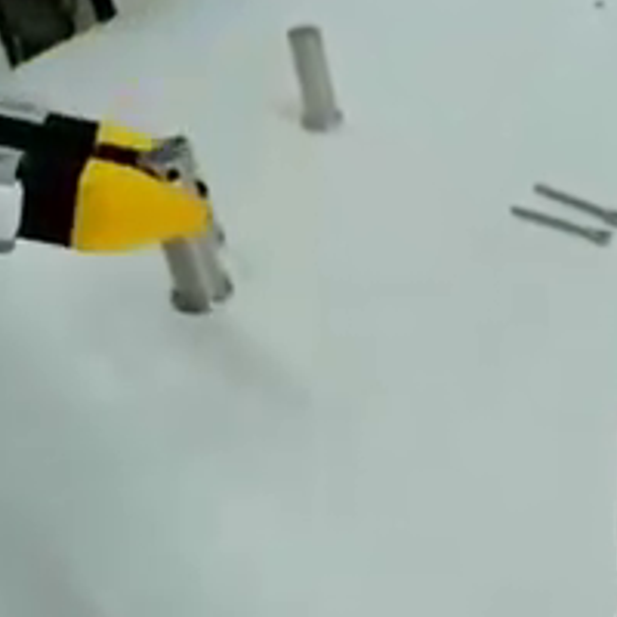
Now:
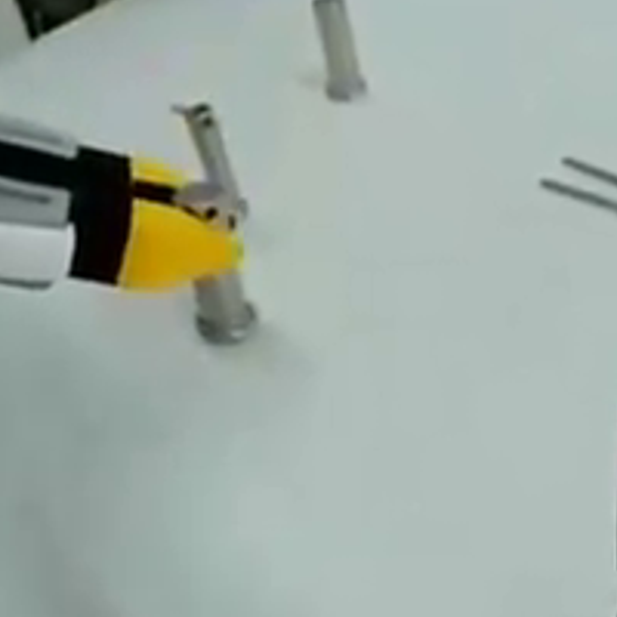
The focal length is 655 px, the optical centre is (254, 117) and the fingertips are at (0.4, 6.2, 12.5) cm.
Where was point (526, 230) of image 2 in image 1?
[501, 256]
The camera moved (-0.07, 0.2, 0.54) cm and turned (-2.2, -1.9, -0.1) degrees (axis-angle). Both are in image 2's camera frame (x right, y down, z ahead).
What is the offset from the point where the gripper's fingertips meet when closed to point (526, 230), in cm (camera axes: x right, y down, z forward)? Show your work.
In image 1: (501, 256)
Lens distortion: too large to triangulate
Depth by eye ≈ 26.9 cm
Right of the camera ≈ 12.0 cm
Down from the camera ≈ 5.0 cm
From the fingertips = (right, down, depth) − fingertips = (12.0, 5.0, 26.9) − (0.4, 6.2, 12.5) = (11.6, -1.2, 14.4) cm
Is that point where the fingertips would close? no
